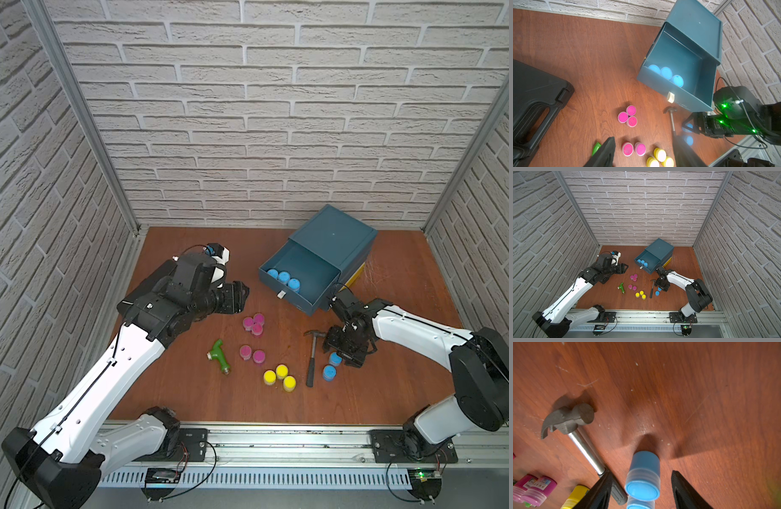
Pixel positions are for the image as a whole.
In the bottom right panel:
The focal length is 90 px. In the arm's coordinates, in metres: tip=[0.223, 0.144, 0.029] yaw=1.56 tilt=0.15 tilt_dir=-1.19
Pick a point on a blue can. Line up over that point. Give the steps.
Blue can: pixel (644, 472)
Where the gripper would land: (642, 477)
Gap right in the picture ~ 0.002 m
Gap up in the picture ~ 0.015 m
Picture right, in the arm's axes = (cos(yaw), sin(yaw)) = (cos(1.56), sin(1.56)) = (0.011, 1.000)
Picture up, in the arm's axes = (-sin(yaw), cos(yaw)) = (-1.000, 0.011)
Move = gap right * picture right + gap up * picture up = 0.002 * (0.011, 1.000) + 0.015 * (-1.000, 0.011) = (-0.015, 0.002) m
Goal = tip + move = (0.223, 0.144) + (-0.015, 0.002) = (0.208, 0.146) m
Length of the move = sqrt((-0.015)**2 + 0.002**2) = 0.015 m
Lined up before the move (within 0.02 m)? 0.015 < 0.02, so yes
